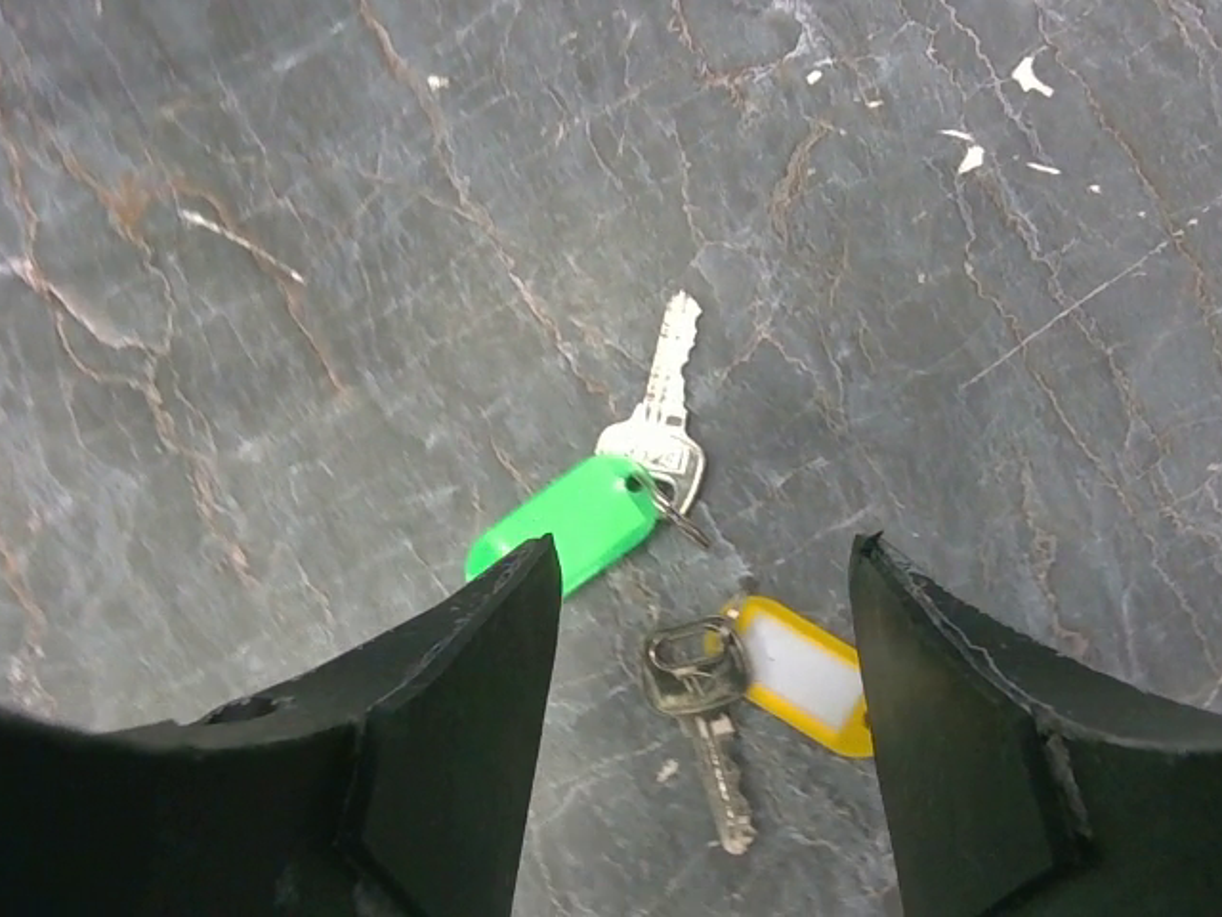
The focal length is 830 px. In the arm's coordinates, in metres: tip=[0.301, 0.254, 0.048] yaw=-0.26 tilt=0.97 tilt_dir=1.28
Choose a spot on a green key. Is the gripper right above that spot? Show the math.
Green key: pixel (594, 507)
Where the gripper would land: (697, 548)
Error right in the picture ~ -0.022 m
Error up in the picture ~ 0.009 m
Picture right, in the arm's axes = (cos(yaw), sin(yaw)) = (cos(-0.26), sin(-0.26)) = (0.966, -0.257)
Picture up, in the arm's axes = (-sin(yaw), cos(yaw)) = (0.257, 0.966)
Move = error right * picture right + error up * picture up = -0.022 * (0.966, -0.257) + 0.009 * (0.257, 0.966) = (-0.019, 0.014) m
Goal = tip + move = (0.301, 0.254) + (-0.019, 0.014) = (0.282, 0.268) m
Distance to move = sqrt((-0.019)**2 + 0.014**2) = 0.024 m
Lined up (within 0.02 m)? 0.024 >= 0.02, so no
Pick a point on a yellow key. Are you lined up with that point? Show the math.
Yellow key: pixel (802, 660)
Where the gripper would land: (697, 548)
Error right in the picture ~ 0.023 m
Error up in the picture ~ -0.025 m
Picture right, in the arm's axes = (cos(yaw), sin(yaw)) = (cos(-0.26), sin(-0.26)) = (0.966, -0.257)
Picture up, in the arm's axes = (-sin(yaw), cos(yaw)) = (0.257, 0.966)
Move = error right * picture right + error up * picture up = 0.023 * (0.966, -0.257) + (-0.025) * (0.257, 0.966) = (0.016, -0.030) m
Goal = tip + move = (0.301, 0.254) + (0.016, -0.030) = (0.317, 0.224) m
Distance to move = sqrt(0.016**2 + (-0.030)**2) = 0.034 m
Lined up (within 0.02 m)? 0.034 >= 0.02, so no
